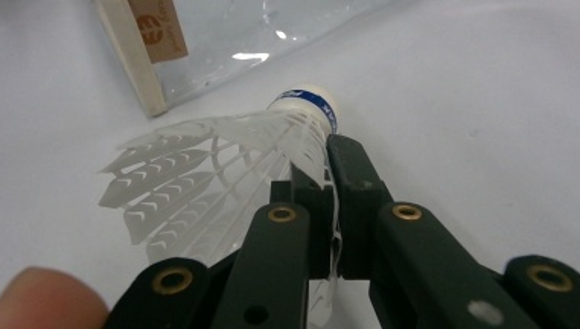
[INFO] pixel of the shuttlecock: (229, 171)
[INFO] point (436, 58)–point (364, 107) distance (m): 0.049
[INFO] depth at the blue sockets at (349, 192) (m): Blue sockets not visible.
